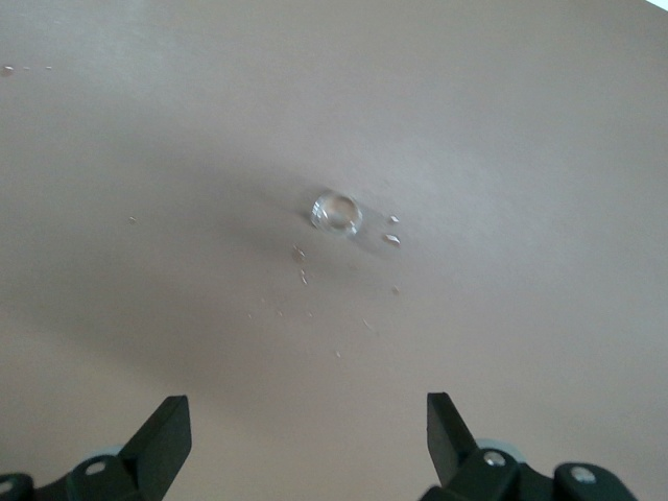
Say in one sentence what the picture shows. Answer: A small, clear, round object sits on a plain beige surface with scattered clear droplets, above the two fingers of a gripper.
What depth does the camera see the point near column 338, row 214 at (m)? Round it. Answer: ~0.49 m.
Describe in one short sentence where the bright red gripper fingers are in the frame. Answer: The gripper fingers at the bottom edge are black, not red.
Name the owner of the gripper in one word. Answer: Unknown
How far does the camera sit from the point at column 50, row 146 (m)? Round it. Answer: ~0.50 m.
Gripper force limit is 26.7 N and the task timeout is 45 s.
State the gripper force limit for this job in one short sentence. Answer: The gripper force limit is 26.7 N.
Quick sanity check: the point at column 102, row 115 more than 0.7 m out from the camera? Write 1 for yes and 0 for no. Answer: 0
